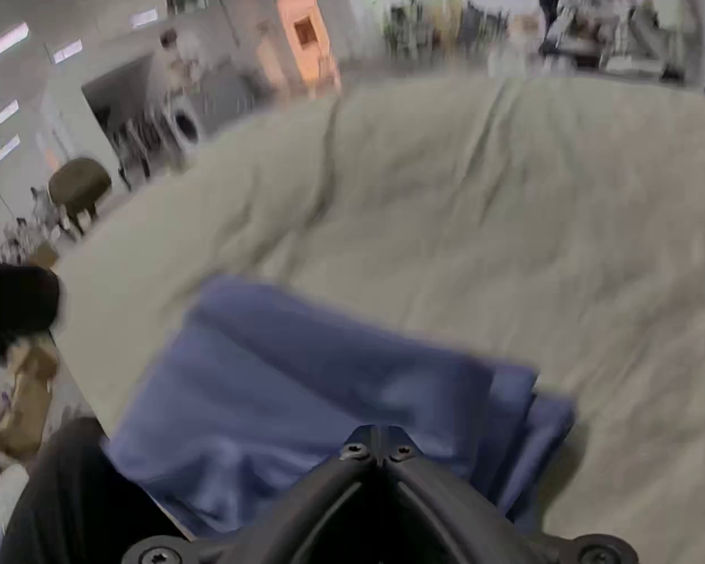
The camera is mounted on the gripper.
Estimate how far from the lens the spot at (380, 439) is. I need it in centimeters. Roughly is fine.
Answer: Estimated at 9 cm.
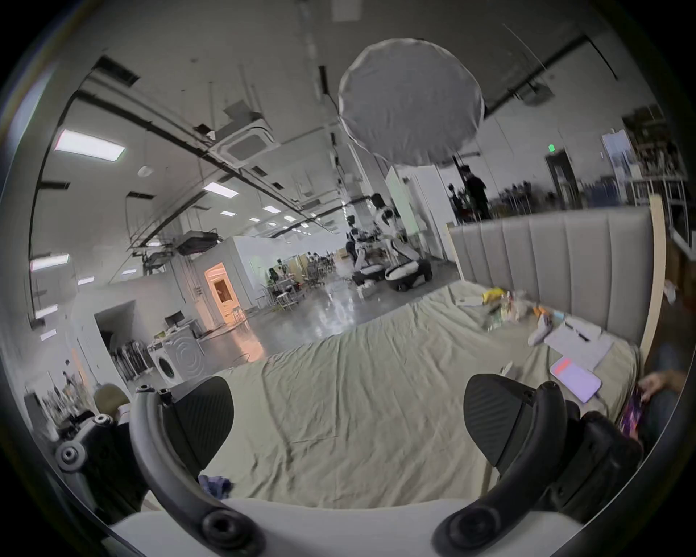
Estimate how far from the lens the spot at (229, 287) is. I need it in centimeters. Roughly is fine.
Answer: Estimated at 637 cm.
